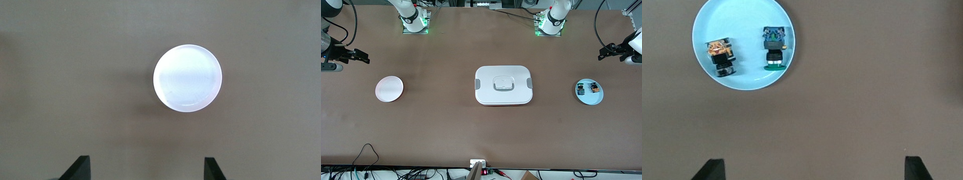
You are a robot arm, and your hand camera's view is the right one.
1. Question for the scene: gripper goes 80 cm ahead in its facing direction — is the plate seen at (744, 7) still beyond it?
no
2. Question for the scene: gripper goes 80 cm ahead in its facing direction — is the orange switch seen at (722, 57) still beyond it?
no
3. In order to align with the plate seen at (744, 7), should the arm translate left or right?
left
